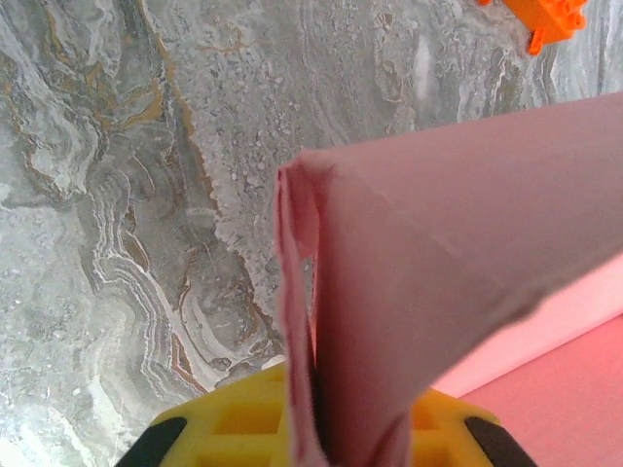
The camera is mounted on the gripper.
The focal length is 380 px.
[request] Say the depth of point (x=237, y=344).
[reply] Approximately 7.0 in.
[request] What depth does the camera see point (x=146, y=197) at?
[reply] Approximately 5.7 in.
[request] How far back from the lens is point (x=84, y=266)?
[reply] Approximately 5.4 in.
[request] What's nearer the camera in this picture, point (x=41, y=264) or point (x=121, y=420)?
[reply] Point (x=41, y=264).
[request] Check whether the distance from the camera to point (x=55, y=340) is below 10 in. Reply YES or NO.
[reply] YES.
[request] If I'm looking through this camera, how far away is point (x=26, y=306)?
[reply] Approximately 5.1 in.
